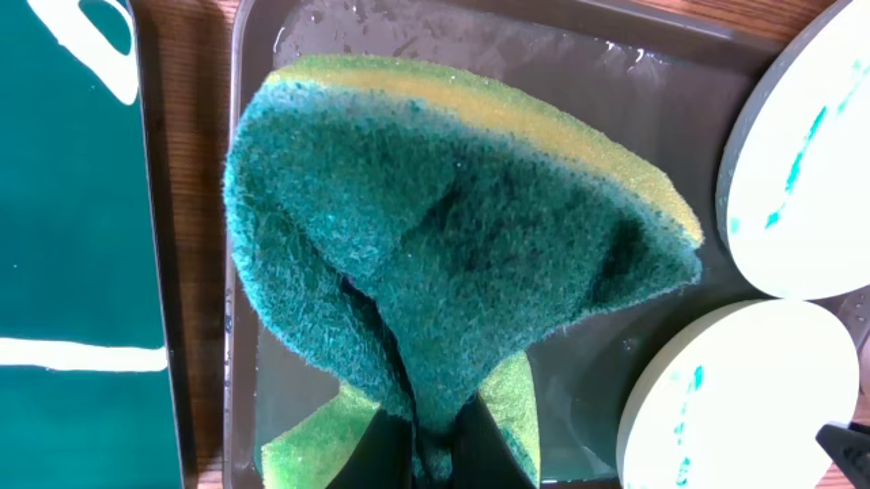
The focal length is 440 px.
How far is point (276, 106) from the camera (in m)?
0.06
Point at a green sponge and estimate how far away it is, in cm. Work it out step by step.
Pixel: (449, 223)
Edge pixels: (243, 114), (574, 323)
Size in pixels = sqrt((574 - 243)^2 + (323 - 114)^2) = 391 px
Real size: about 6.2 cm
Distance from the camera = focal length * real size / size in pixels = 440 * 6.2 / 391 = 7.0 cm
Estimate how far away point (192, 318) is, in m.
0.21
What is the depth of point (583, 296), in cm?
7.3
